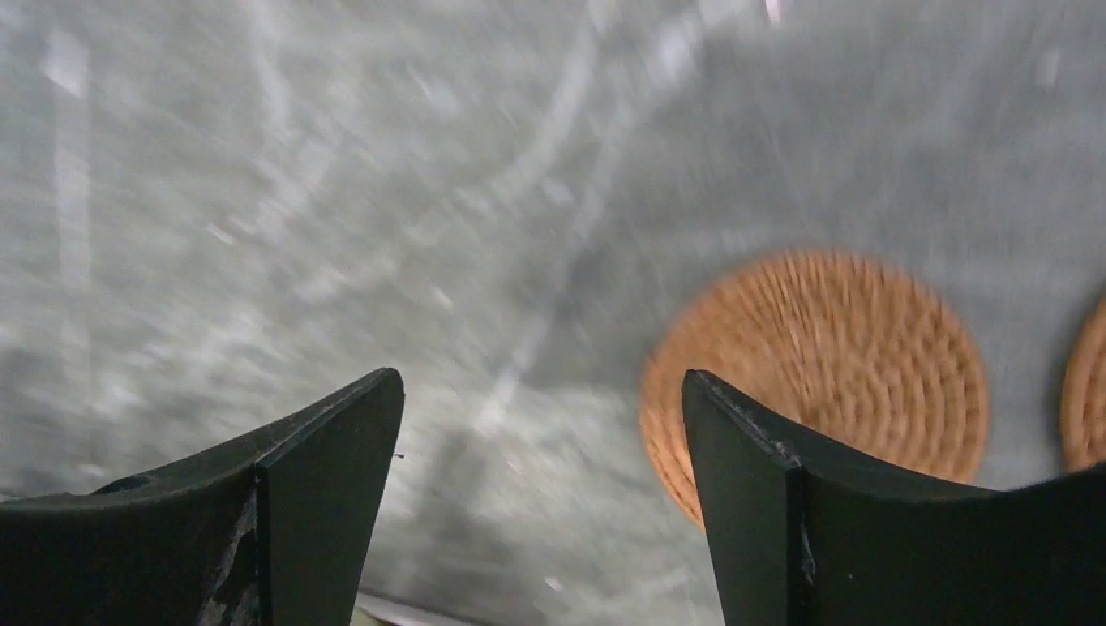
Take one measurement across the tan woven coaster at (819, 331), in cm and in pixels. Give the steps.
Actual span ≈ 9.9 cm
Edge pixels: (642, 406), (977, 350)
Span in pixels = √((977 - 642)² + (406 - 350)²) = 340 px
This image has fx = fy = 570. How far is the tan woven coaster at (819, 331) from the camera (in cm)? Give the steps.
Depth = focal length × actual span / span in pixels = 570 × 9.9 / 340 = 16.6 cm
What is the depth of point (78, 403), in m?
0.238
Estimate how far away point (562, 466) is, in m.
0.197
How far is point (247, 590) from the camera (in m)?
0.078
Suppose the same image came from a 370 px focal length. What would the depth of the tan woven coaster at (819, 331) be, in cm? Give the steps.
Depth = focal length × actual span / span in pixels = 370 × 9.9 / 340 = 10.8 cm
